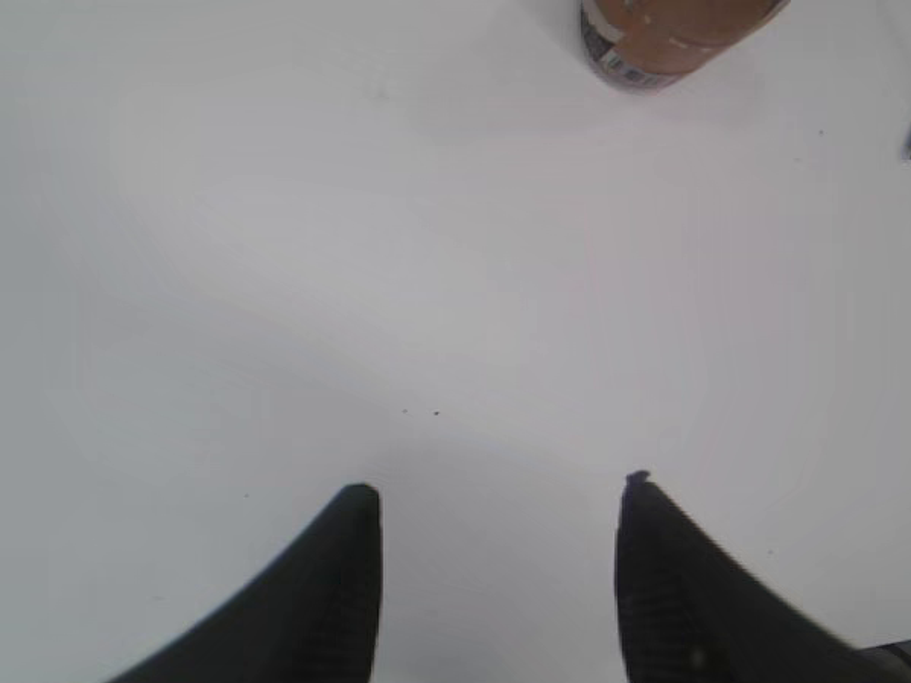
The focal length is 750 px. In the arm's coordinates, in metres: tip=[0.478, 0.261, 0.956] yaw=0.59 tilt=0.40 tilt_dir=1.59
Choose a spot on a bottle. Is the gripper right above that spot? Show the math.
Bottle: at (644, 44)
Going straight down, the gripper lands at: (392, 404)
Gap right in the picture ≈ 0.085 m
Gap up in the picture ≈ 0.133 m
Picture right, in the arm's axes = (cos(yaw), sin(yaw)) = (cos(0.59), sin(0.59)) = (0.831, 0.556)
Picture up, in the arm's axes = (-sin(yaw), cos(yaw)) = (-0.556, 0.831)
Move = gap right × picture right + gap up × picture up = 0.085 × (0.831, 0.556) + 0.133 × (-0.556, 0.831) = (-0.003, 0.158) m
New position = tip + move = (0.478, 0.261) + (-0.003, 0.158) = (0.475, 0.419) m
Distance to move = √((-0.003)² + 0.158²) = 0.158 m
Lined up (within 0.02 m)? 0.158 ≥ 0.02, so no
